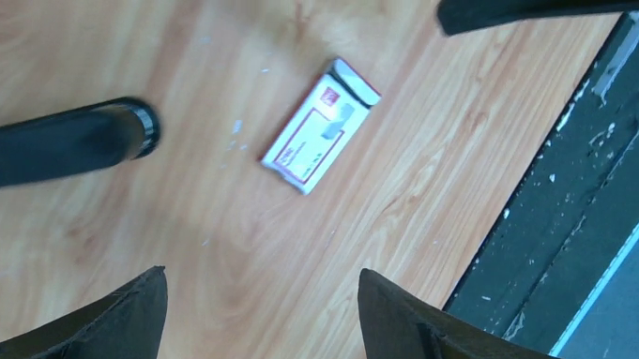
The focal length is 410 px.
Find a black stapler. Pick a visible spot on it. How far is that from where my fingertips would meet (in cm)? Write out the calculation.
Where the fingertips would meet: pixel (261, 276), depth ≈ 14.9 cm
Black stapler: pixel (21, 155), depth ≈ 18.6 cm
Ahead = object depth - fingertip depth = 18.6 - 14.9 = 3.7 cm
Right of the fingertips ≈ -11.1 cm
Down from the fingertips ≈ -5.2 cm
Straight-line distance = √(ahead² + right² + down²) = √(3.7² + (-11.1)² + (-5.2)²) = 12.8 cm
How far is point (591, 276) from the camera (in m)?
0.338
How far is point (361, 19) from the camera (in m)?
0.252
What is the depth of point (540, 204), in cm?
31.3
